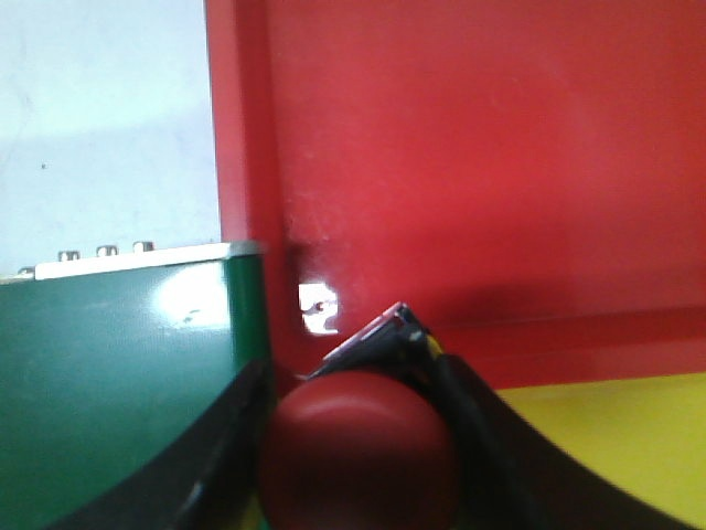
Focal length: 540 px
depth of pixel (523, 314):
24.9 cm.
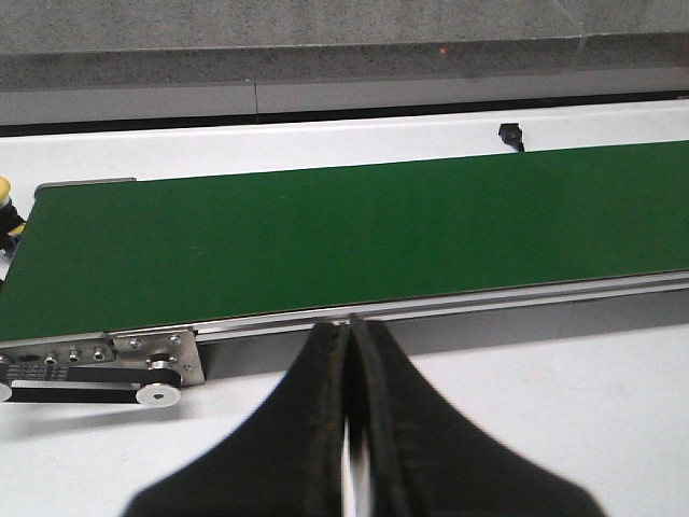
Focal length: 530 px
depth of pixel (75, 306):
34.9 cm.
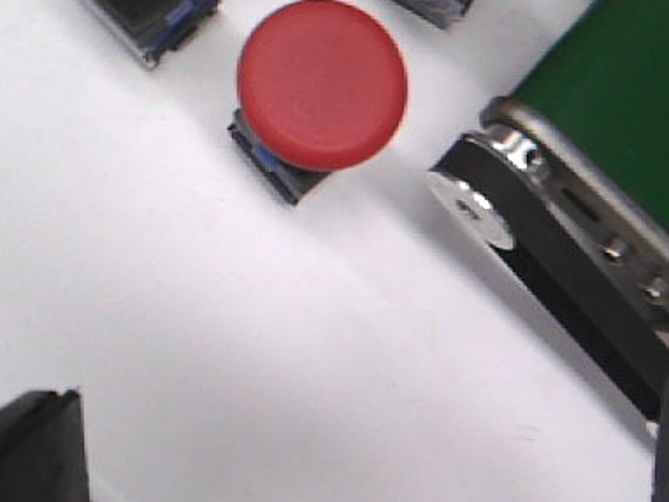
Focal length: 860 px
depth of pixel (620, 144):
19.9 cm.
